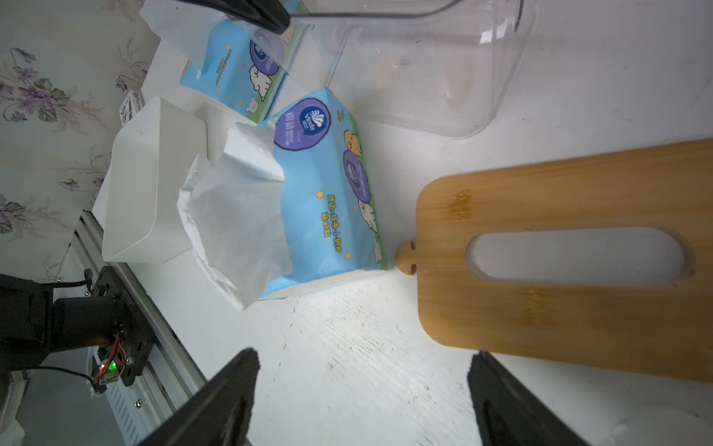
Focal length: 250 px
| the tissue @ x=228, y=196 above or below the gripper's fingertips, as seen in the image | Above. |
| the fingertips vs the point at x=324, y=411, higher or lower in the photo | Higher. |
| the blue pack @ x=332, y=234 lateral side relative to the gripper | Left. |
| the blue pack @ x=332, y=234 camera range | 15.2 centimeters. |
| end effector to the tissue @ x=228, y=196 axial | 8.4 centimeters. |
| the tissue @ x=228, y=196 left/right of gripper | Left. |
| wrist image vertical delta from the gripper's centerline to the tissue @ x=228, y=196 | 3.1 centimeters up. |
